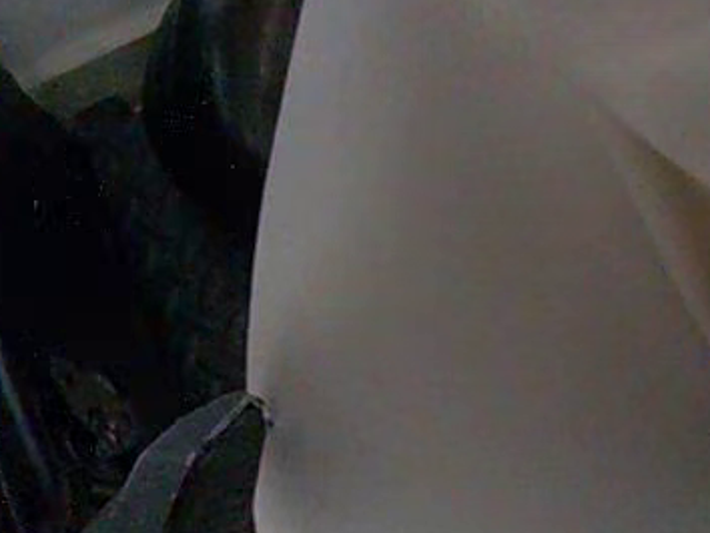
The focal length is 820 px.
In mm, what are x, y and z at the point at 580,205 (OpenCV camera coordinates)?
(31, -8, 111)

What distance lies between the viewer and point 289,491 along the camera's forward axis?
116 millimetres

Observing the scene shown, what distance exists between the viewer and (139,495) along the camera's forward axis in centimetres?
8.3

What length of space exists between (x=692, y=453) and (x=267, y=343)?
6.0 centimetres

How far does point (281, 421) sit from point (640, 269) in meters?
0.054

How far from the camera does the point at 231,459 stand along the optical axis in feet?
0.320

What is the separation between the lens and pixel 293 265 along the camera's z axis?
0.116 meters

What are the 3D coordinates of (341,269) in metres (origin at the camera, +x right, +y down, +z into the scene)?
(-0.002, 0.000, 0.114)

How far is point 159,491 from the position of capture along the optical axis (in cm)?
8.2

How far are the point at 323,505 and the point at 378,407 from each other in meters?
0.016

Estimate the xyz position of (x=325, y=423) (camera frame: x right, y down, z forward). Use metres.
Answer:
(-0.004, 0.022, 0.116)

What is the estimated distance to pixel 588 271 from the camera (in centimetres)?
10.8

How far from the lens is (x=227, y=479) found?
9.5 cm

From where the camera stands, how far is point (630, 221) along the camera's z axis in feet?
0.354

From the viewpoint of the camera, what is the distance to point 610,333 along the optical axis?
106 mm
